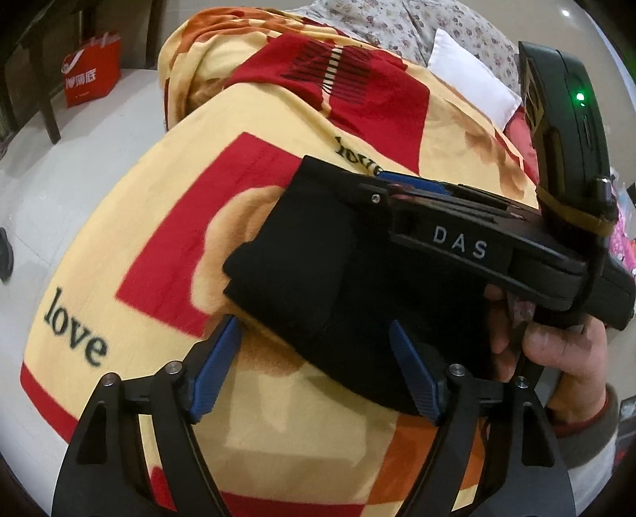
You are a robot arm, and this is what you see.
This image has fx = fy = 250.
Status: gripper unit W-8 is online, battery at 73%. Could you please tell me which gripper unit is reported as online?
The gripper unit reported as online is W-8.
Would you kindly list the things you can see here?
I can see a patterned blanket, a folded black cloth, a black gripper, a hand, a white pillow or cushion, a red bag and a pale floor.
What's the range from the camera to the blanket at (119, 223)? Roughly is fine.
roughly 117 millimeters
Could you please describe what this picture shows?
A hand-held black gripper with blue pads is held over a folded black cloth lying on a yellow and red patterned blanket, with a pale floor and a red bag in the background.
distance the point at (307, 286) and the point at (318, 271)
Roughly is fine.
roughly 12 millimeters
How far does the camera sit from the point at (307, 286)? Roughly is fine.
roughly 111 millimeters
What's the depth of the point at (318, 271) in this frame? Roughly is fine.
roughly 120 millimeters
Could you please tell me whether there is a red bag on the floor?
Yes, there is a red bag on the floor.
